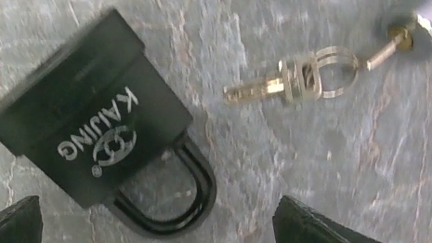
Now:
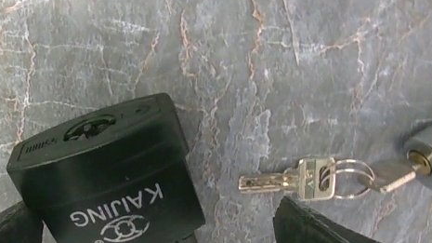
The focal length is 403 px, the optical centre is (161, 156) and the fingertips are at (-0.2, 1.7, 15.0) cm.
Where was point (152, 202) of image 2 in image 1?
[130, 110]
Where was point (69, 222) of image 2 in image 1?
[59, 158]
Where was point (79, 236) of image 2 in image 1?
[74, 169]
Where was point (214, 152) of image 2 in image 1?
[191, 68]
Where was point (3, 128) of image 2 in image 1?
out of view
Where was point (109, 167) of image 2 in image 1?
[72, 83]
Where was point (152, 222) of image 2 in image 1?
[138, 130]
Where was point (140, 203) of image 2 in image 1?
[118, 114]
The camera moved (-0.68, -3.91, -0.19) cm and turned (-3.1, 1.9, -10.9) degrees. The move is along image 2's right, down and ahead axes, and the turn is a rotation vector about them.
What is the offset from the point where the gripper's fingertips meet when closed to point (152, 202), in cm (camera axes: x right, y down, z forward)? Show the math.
In image 1: (130, 110)
Lens distortion: small
Without the rotation = (130, 110) rotated by (3.1, -1.9, 10.9) degrees = (128, 81)
Shift in y = 81 - 202 = -121 px
Pixels from centre = 81 - 156 = -75 px
Depth = (focal length * move down - pixels from centre * move ahead) / shift = (403 * (-3.91) - (-75) * (-0.19)) / (-121) = (-1575.73 - 14.25) / (-121) = -1589.98 / (-121) = 13.1 cm
Right of the camera = (x - centre x) * depth / focal length = (152 - 161) * 13.1 / 403 = -0.3 cm
Down from the camera = (y - centre y) * depth / focal length = (202 - 156) * 13.1 / 403 = 1.5 cm
Offset = (right, down, depth) - fingertips = (-0.3, 1.5, 13.1) - (-0.2, 1.7, 15.0) = (-0.1, -0.2, -1.9) cm
Is that point where the fingertips would close? maybe
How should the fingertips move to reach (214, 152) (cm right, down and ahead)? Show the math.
In image 1: (191, 68)
Lens distortion: small
Without the rotation = (191, 68) rotated by (3.1, -1.9, 10.9) degrees = (196, 51)
Shift in y = 51 - 152 = -101 px
Pixels from centre = 51 - 156 = -105 px
Depth = (focal length * move down - pixels from centre * move ahead) / shift = (403 * (-3.91) - (-105) * (-0.19)) / (-101) = (-1575.73 - 19.95) / (-101) = -1595.68 / (-101) = 15.8 cm
Right of the camera = (x - centre x) * depth / focal length = (214 - 161) * 15.8 / 403 = 2.1 cm
Down from the camera = (y - centre y) * depth / focal length = (152 - 156) * 15.8 / 403 = -0.2 cm
Offset = (right, down, depth) - fingertips = (2.1, -0.2, 15.8) - (-0.2, 1.7, 15.0) = (2.3, -1.9, 0.8) cm
Is that point where the fingertips would close? no
